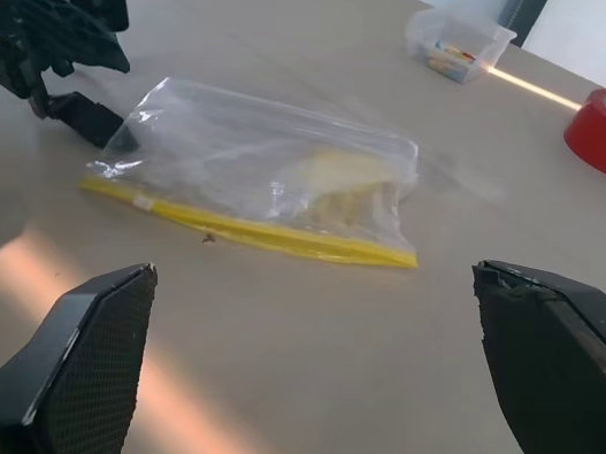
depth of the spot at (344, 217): 12 inches.
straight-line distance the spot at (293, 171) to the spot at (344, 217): 2 inches.
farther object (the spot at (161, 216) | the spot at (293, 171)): The spot at (293, 171).
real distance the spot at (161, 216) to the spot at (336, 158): 6 inches.
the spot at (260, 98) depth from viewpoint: 16 inches.
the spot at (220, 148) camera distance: 13 inches.
